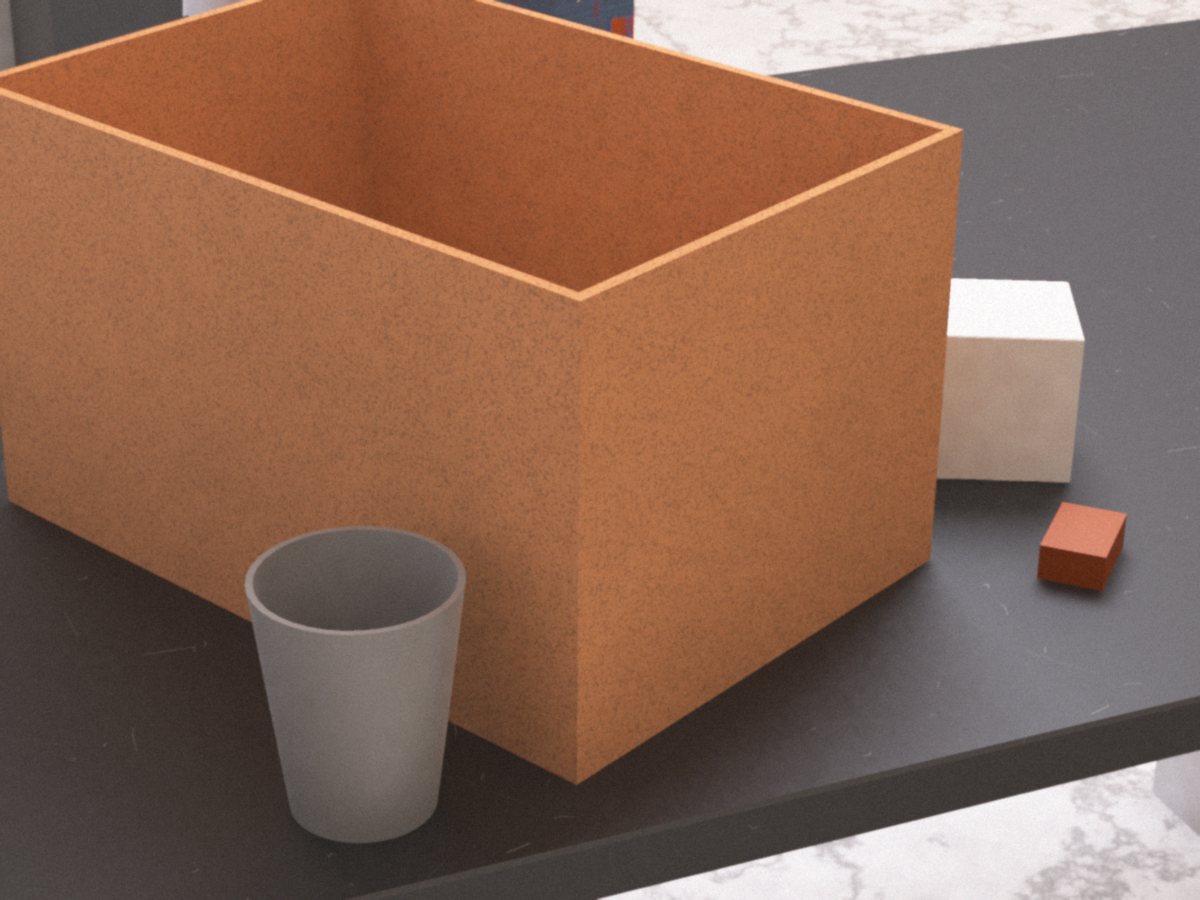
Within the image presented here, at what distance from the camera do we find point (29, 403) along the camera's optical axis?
1.269m

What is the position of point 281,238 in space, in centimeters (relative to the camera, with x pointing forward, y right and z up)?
(109.8, -13.4, 8.9)

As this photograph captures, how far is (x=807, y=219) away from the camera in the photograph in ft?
3.589

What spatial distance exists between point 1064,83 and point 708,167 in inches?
28.13

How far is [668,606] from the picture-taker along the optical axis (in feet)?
3.618

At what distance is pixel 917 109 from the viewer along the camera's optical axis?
185.4 centimetres

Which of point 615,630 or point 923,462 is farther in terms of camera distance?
point 923,462

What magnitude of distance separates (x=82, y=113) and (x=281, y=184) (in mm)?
146

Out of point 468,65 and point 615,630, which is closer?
point 615,630

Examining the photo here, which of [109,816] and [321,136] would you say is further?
[321,136]

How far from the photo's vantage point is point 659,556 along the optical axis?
1086 mm

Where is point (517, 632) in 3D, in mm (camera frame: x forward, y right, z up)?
(1083, -34, -76)

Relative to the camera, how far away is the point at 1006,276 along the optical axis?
1.583 metres

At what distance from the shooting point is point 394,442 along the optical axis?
1094 millimetres

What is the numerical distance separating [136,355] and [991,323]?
429mm

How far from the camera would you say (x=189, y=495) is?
3.955ft

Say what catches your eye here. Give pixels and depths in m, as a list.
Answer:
- cup [358, 684]: 1.006 m

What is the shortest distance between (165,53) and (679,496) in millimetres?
390
